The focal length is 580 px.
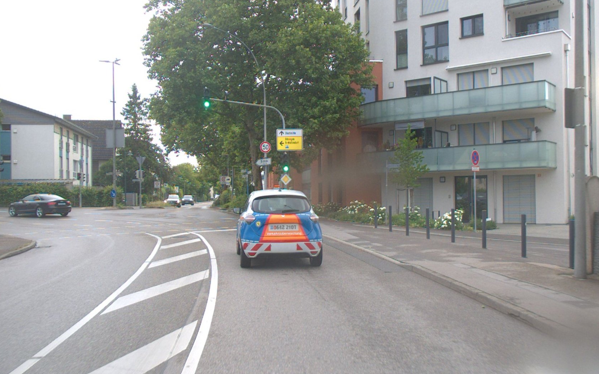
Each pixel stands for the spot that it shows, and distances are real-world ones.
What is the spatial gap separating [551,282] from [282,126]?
80.1 feet

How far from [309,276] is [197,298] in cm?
286

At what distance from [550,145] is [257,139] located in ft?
55.7

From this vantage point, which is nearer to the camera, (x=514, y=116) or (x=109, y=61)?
(x=514, y=116)

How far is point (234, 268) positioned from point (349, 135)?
25.7 meters

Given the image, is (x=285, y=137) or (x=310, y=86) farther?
(x=310, y=86)

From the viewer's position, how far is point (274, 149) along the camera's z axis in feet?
106

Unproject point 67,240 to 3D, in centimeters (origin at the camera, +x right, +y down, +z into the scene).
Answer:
(-855, 188, 2134)

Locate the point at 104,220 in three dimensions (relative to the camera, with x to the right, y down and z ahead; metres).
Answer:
(-10.84, 1.78, 32.08)

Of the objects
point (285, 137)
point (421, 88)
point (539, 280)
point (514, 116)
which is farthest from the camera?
point (421, 88)

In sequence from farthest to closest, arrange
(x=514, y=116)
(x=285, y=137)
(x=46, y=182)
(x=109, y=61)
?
(x=46, y=182), (x=109, y=61), (x=514, y=116), (x=285, y=137)

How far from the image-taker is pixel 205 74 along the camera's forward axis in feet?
103

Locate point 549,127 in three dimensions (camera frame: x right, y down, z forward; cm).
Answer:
(1328, -302, 3075)

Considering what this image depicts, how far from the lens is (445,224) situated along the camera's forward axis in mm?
24102

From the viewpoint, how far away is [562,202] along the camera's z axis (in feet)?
99.6

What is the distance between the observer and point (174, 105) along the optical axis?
32.0m

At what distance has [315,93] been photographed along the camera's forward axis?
32.7 meters

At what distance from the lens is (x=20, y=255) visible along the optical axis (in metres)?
16.4

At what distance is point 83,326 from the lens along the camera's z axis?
6926 millimetres

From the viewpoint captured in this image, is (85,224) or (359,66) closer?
(85,224)

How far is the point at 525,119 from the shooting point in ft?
103

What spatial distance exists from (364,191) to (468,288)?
2789 cm

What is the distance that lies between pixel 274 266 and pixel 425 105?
76.5ft
